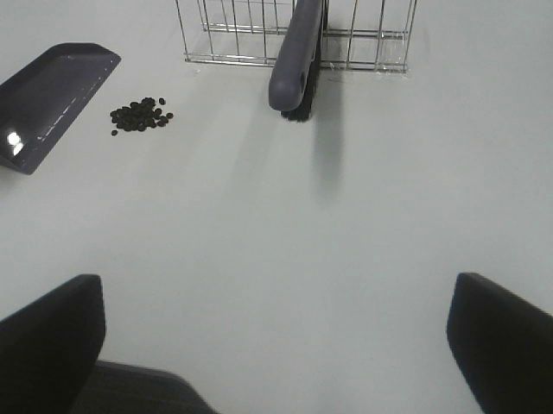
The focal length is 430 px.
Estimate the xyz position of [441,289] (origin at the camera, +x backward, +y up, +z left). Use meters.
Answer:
(-0.367, -0.082, -0.139)

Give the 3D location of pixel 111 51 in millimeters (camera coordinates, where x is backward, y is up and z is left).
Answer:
(-603, 195, 229)

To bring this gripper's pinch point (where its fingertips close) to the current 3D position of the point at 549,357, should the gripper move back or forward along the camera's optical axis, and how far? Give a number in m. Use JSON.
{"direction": "back", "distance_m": 0.037}

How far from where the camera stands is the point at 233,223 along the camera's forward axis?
1.367 feet

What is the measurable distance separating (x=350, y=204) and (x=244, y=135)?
150 millimetres

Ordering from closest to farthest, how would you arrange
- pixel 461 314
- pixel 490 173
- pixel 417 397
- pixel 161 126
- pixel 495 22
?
pixel 461 314, pixel 417 397, pixel 490 173, pixel 161 126, pixel 495 22

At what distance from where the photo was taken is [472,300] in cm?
10.9

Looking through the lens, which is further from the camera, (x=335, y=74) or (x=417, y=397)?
(x=335, y=74)

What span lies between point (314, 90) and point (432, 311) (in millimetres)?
302

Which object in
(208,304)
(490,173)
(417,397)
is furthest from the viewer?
(490,173)

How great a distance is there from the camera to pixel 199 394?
0.323 meters

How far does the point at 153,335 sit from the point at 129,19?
19.76 inches

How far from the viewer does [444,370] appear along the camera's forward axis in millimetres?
327

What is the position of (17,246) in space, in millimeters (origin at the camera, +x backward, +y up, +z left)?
(-409, -51, 243)

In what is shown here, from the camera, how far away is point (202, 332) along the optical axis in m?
0.351

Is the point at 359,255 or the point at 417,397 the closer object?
the point at 417,397

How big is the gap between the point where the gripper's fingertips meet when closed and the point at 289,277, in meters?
0.262

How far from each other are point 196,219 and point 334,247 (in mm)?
136

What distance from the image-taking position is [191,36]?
0.626m

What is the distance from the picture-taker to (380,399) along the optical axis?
0.316m

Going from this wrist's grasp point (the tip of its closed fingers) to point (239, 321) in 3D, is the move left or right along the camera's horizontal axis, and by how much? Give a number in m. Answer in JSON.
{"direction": "left", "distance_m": 0.031}

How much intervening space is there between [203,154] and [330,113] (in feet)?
0.519

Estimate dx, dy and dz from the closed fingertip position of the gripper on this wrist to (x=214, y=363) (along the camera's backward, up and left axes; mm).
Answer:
(-215, -101, 48)

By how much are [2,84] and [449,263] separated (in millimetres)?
570

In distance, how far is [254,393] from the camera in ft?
1.053

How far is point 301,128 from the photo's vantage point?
19.61 inches

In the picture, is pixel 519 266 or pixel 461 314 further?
pixel 519 266
